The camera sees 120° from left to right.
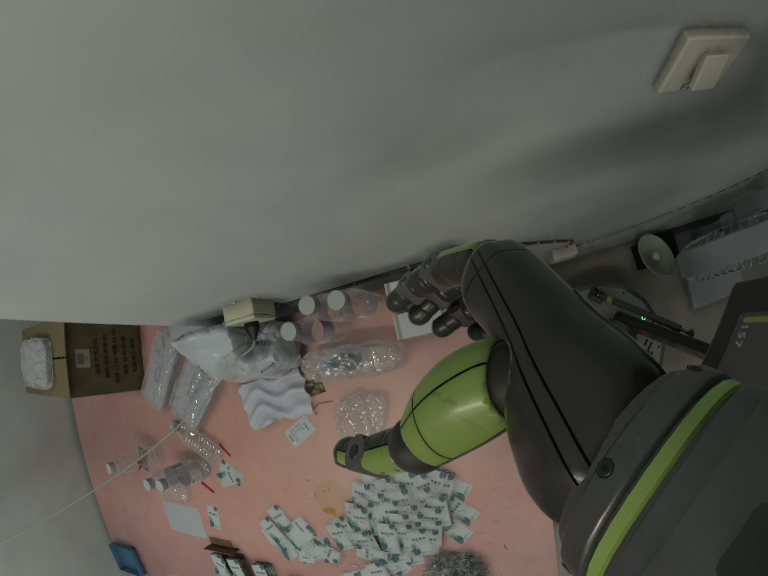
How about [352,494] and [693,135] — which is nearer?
[693,135]

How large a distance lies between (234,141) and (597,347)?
0.26 metres

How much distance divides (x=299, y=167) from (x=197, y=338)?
0.64 metres

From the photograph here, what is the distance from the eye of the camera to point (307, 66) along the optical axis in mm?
188

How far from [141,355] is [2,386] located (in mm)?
865

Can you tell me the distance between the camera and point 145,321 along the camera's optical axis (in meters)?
0.71

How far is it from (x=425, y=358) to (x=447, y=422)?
73.3 centimetres

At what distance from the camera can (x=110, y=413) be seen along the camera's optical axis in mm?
1160

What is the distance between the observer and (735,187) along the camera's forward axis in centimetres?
73.8

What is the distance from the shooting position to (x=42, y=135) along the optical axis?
0.482 ft

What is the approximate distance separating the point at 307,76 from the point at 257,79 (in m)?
0.03

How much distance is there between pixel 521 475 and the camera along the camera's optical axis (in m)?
0.08

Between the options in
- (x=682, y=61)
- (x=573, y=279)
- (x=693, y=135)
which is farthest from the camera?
(x=573, y=279)

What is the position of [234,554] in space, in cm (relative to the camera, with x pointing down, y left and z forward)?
(89.2, 50.1, 92.9)

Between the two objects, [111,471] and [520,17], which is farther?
[111,471]

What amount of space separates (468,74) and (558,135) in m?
0.17

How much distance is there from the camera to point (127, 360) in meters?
1.04

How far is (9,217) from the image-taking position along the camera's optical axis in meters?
0.20

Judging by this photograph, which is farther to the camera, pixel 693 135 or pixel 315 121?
pixel 693 135

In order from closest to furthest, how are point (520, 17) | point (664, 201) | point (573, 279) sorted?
point (520, 17) → point (664, 201) → point (573, 279)

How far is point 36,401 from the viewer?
3.631ft

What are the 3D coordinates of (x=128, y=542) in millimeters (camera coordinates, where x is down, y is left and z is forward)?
(1179, 1183, 1112)

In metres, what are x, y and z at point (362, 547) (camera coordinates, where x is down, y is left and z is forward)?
(0.689, 0.057, 0.804)
